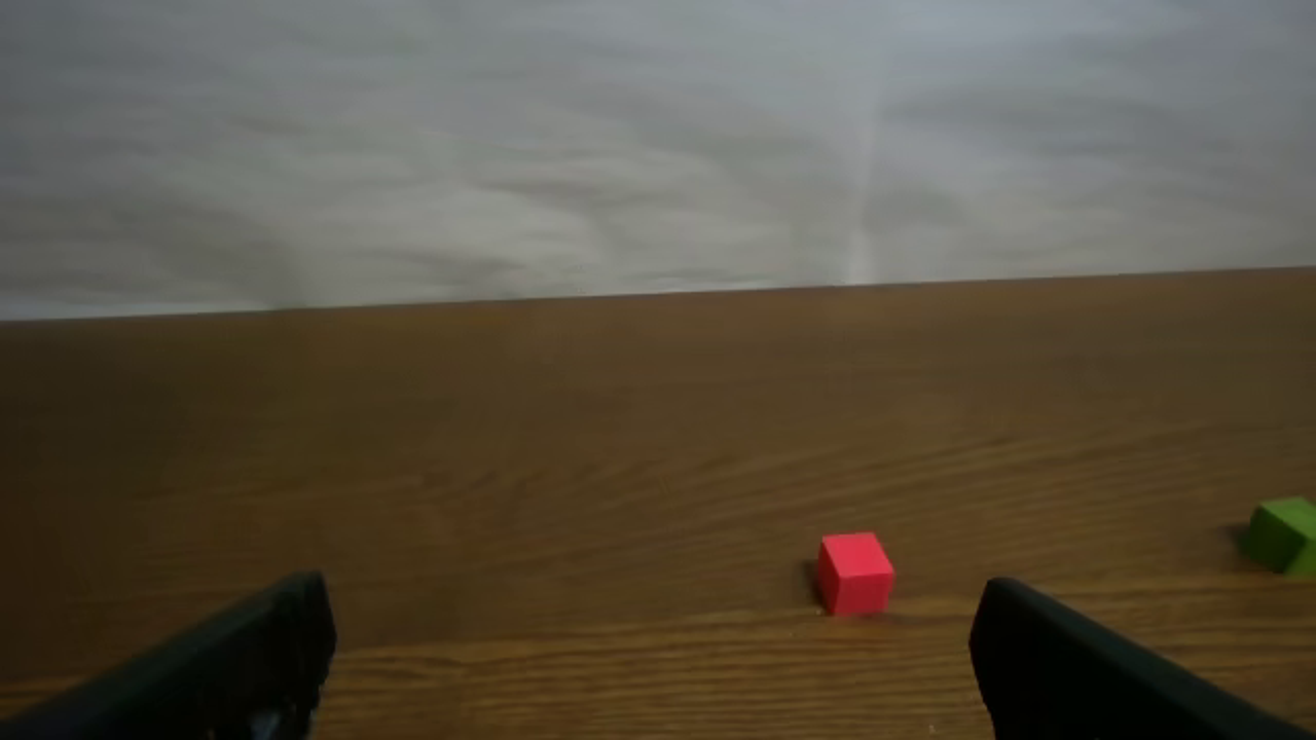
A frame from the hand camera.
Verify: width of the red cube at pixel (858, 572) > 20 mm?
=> yes
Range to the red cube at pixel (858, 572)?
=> I'd estimate 29.9 cm.
